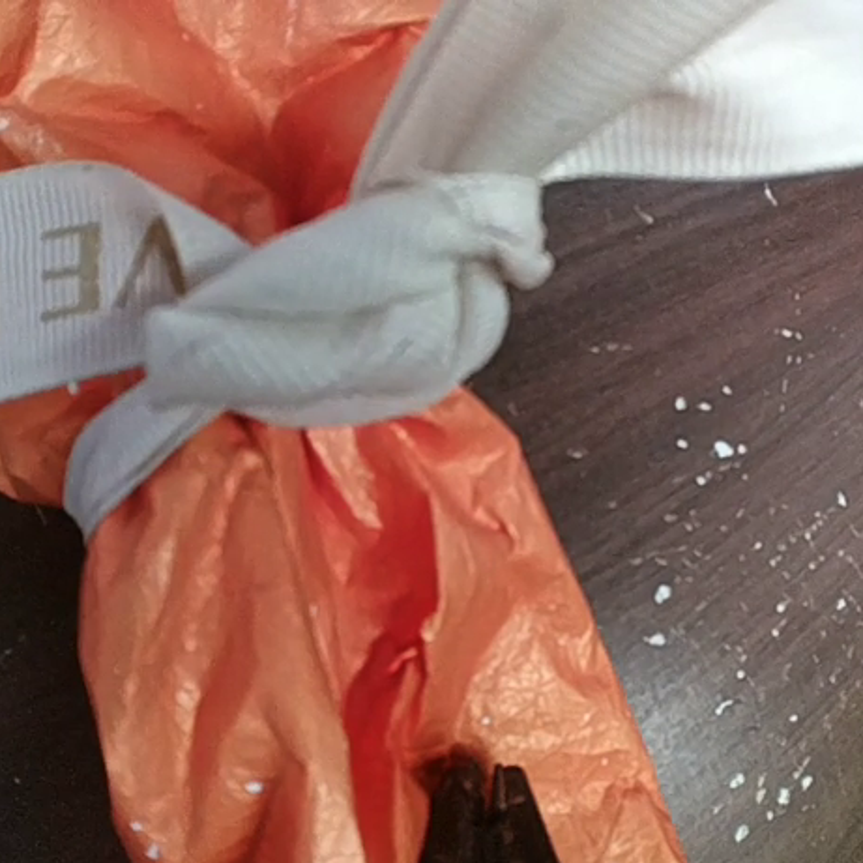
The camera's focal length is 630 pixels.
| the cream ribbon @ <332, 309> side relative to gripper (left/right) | left |
